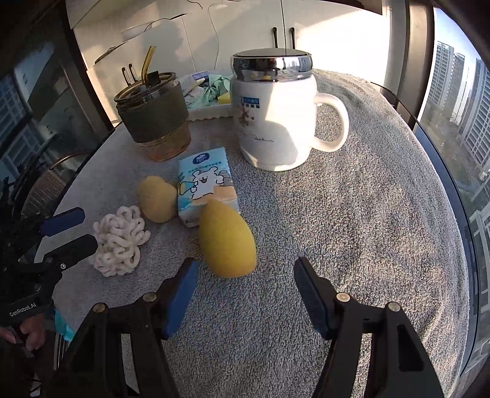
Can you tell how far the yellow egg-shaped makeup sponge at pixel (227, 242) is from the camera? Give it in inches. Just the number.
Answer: 4.6
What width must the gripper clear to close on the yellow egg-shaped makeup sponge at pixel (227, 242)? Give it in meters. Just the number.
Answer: 0.036
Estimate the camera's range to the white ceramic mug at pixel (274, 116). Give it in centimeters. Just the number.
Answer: 14.4
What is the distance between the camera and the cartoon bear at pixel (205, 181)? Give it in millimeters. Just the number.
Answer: 164
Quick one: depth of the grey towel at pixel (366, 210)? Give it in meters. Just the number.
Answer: 0.157
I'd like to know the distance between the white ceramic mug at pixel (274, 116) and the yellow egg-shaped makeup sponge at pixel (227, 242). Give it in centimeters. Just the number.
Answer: 11.0
